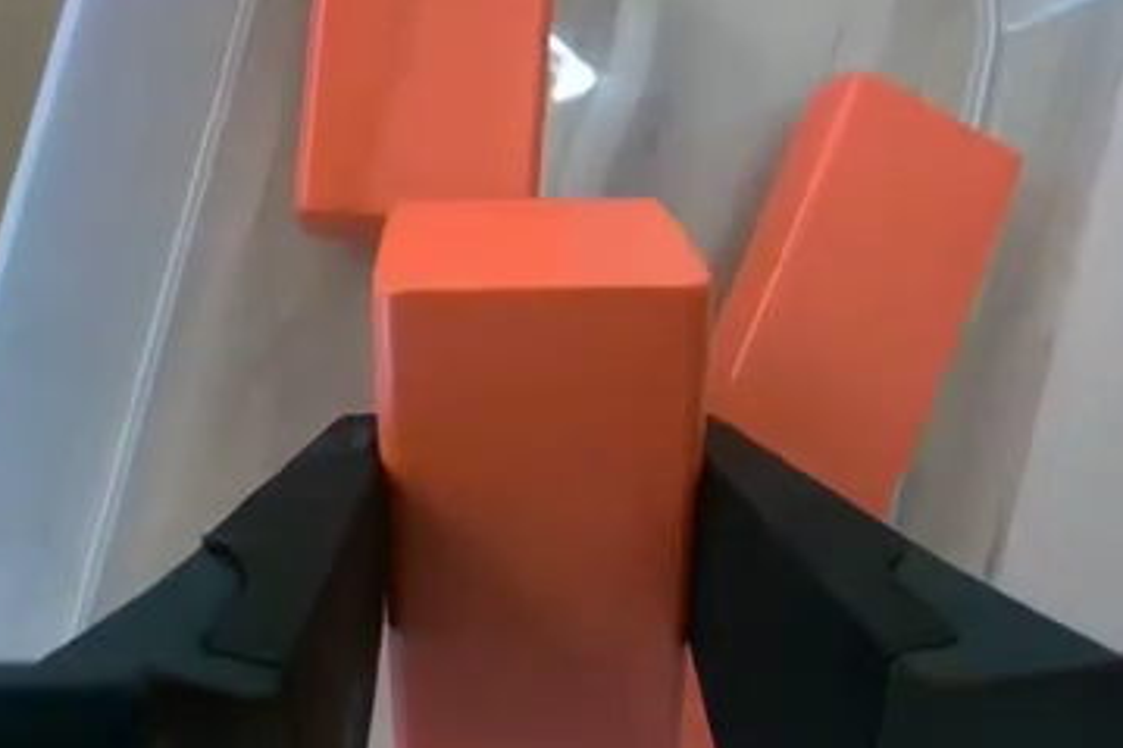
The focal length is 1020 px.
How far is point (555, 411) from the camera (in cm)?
8.9
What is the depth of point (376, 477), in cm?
9.0
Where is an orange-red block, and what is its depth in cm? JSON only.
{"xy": [886, 201], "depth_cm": 14.4}
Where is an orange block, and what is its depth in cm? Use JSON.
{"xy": [426, 67], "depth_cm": 12.7}
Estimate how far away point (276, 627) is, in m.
0.063
